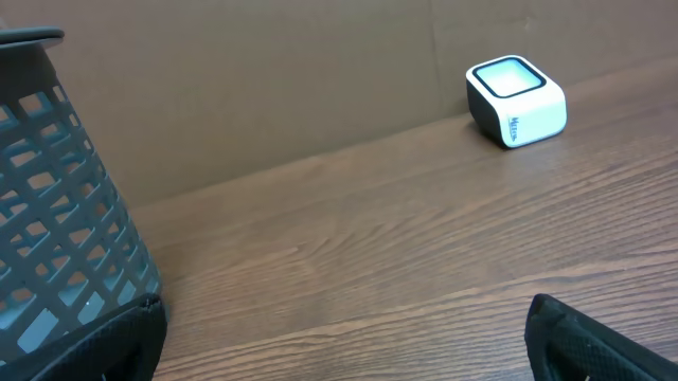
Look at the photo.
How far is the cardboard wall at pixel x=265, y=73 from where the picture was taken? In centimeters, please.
56.8 centimeters
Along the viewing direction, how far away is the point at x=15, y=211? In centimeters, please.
21.3 centimeters
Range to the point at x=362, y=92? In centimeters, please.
58.6 centimeters
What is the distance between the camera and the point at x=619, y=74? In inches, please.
22.1 inches
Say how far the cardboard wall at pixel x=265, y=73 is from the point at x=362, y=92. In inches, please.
6.5 inches
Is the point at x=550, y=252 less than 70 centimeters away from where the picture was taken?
yep
